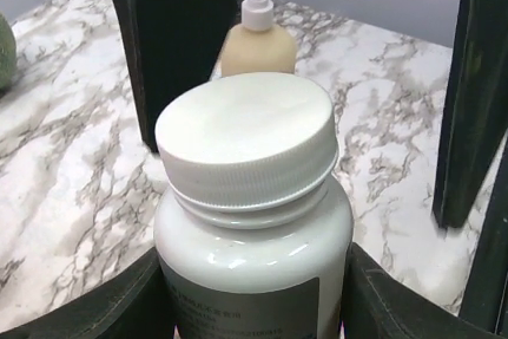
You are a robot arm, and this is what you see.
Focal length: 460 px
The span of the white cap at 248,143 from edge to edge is 3.5cm.
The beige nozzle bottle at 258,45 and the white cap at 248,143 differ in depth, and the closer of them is the white cap.
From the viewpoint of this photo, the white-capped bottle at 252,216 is 9.3cm away.
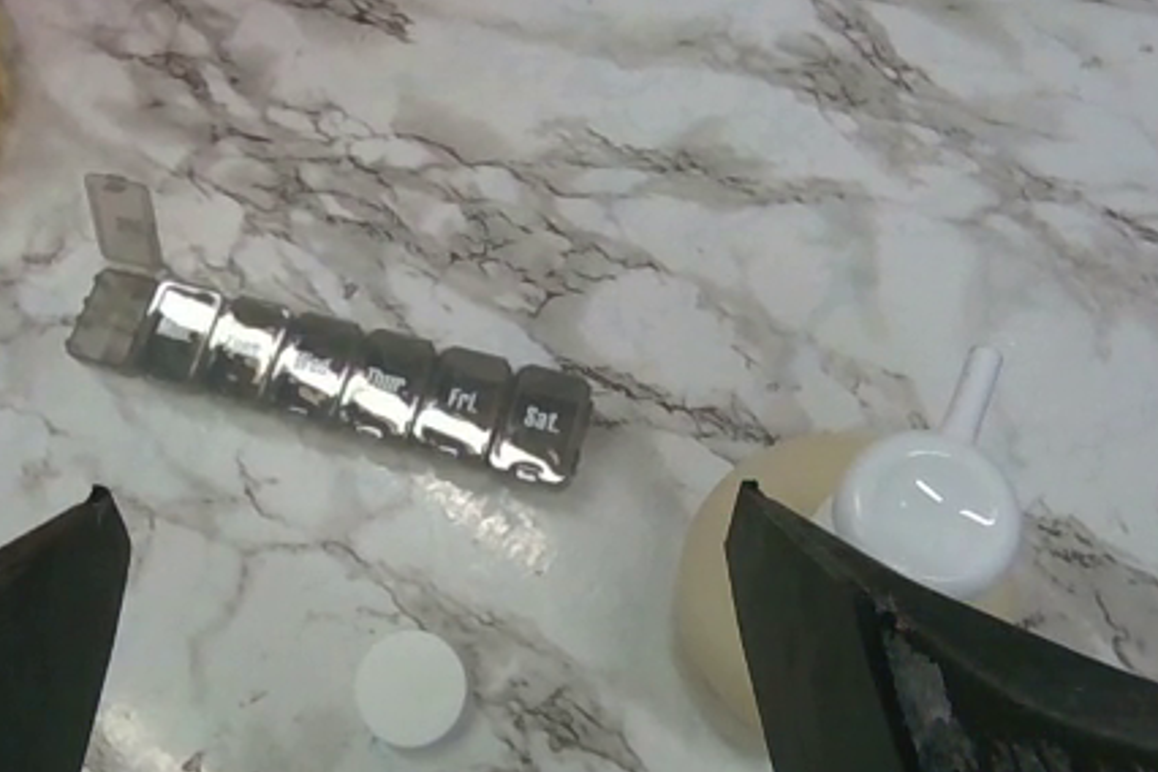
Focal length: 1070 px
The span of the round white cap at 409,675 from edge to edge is 3.9cm.
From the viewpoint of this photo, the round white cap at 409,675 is 36.1cm away.
